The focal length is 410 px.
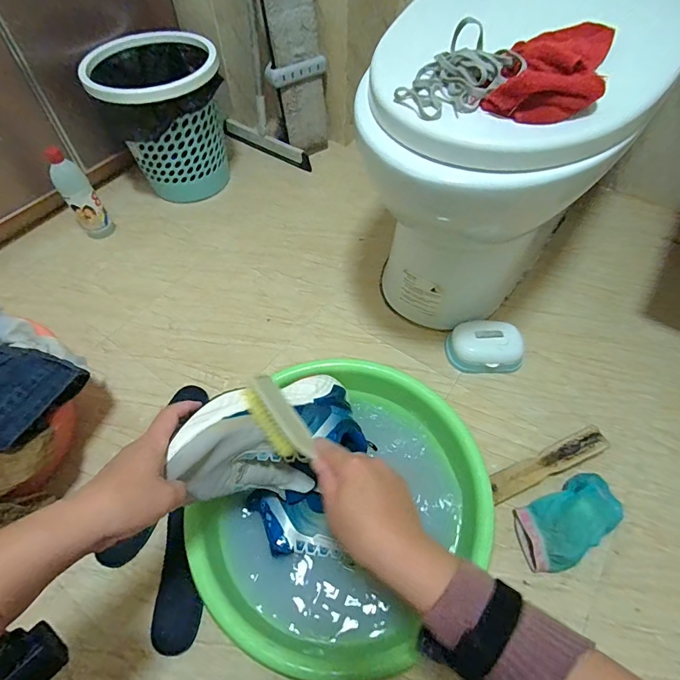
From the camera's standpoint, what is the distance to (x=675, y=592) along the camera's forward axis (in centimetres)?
55.0

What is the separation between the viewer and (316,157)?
1.078 meters

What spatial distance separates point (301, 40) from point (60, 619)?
3.692ft

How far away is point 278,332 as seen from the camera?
2.639 feet

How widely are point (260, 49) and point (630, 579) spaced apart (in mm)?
1197

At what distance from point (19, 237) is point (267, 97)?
2.162 ft

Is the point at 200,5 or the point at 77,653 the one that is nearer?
the point at 77,653

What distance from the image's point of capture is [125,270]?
892 millimetres

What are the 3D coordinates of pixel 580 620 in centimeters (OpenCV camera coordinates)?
(31.6, 36.9, 54.2)

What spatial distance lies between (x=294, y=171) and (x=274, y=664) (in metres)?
0.991

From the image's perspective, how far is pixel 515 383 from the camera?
73.4cm

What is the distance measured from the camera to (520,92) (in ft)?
1.334

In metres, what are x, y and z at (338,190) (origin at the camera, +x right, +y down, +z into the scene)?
(-0.004, -0.369, 1.018)

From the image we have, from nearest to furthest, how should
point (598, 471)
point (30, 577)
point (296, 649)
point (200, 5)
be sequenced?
point (30, 577) < point (296, 649) < point (598, 471) < point (200, 5)

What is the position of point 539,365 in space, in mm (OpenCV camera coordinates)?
(368, 48, 761)

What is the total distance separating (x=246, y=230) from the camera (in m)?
0.948

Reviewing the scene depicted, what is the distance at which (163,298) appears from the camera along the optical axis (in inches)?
33.24

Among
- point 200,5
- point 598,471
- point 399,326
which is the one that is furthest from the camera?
point 200,5

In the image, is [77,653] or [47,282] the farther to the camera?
[47,282]

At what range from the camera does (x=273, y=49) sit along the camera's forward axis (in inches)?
34.99

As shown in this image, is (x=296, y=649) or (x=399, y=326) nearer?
(x=296, y=649)

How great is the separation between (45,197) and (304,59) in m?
0.659

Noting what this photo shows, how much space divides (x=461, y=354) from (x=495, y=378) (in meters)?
0.080
